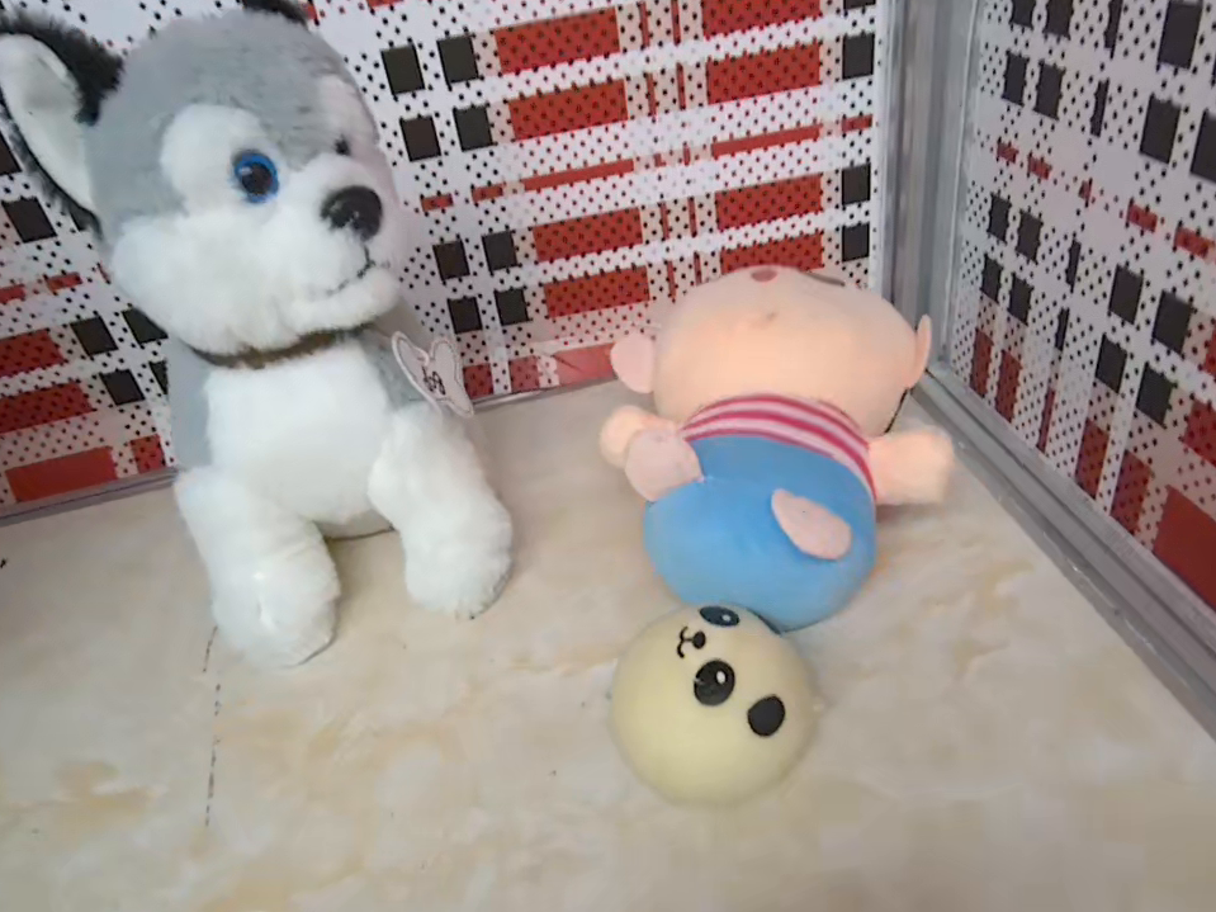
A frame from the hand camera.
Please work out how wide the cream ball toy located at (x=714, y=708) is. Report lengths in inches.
2.5 inches

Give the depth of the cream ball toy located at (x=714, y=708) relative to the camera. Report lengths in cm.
27.5 centimeters

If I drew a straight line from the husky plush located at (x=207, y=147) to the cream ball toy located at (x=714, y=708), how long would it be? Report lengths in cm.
24.0 centimeters

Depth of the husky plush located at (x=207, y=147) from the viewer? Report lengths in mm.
281 millimeters

